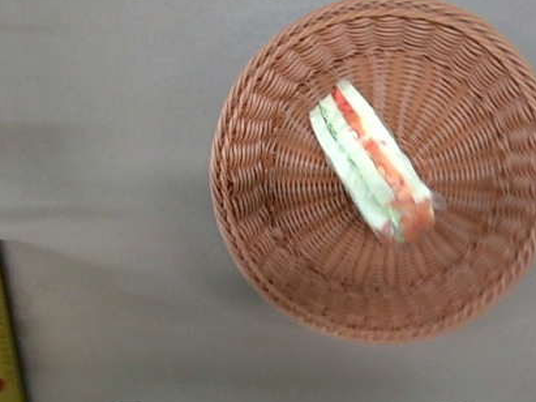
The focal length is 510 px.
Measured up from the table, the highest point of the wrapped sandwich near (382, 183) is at 13.3 centimetres.
